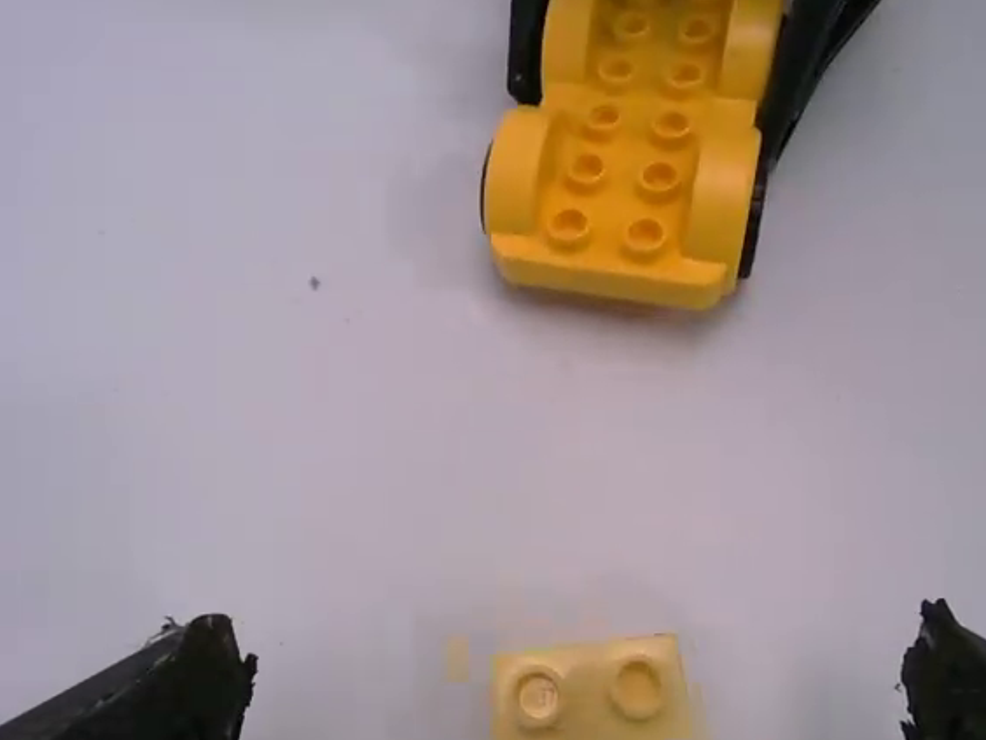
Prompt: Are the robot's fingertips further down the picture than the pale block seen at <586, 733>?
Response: no

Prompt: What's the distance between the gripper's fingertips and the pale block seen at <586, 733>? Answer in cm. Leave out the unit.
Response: 2.2

